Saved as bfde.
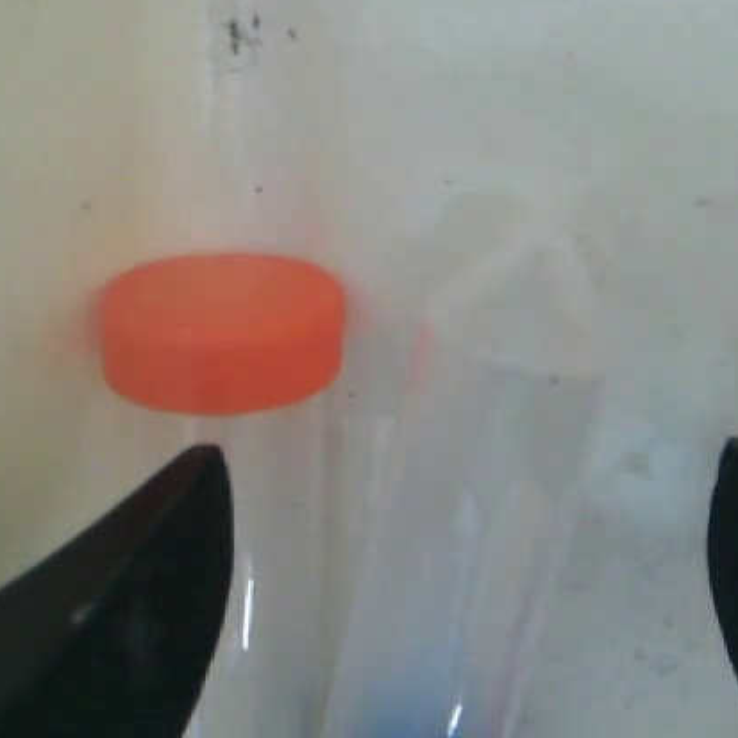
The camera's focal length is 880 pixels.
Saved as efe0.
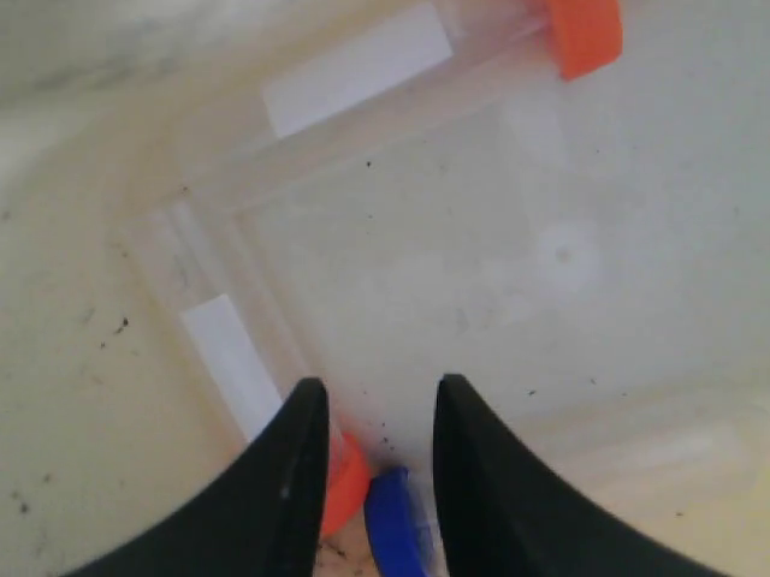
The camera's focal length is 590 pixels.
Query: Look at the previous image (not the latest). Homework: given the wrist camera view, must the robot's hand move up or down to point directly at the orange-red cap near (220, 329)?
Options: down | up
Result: up
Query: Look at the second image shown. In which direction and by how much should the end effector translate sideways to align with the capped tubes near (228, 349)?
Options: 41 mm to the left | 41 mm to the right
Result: 41 mm to the left
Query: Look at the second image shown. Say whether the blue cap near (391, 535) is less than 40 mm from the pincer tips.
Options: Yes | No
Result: No
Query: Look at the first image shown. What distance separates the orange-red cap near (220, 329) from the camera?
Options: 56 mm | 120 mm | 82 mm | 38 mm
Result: 120 mm
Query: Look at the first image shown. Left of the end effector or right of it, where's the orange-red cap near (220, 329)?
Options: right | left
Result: left
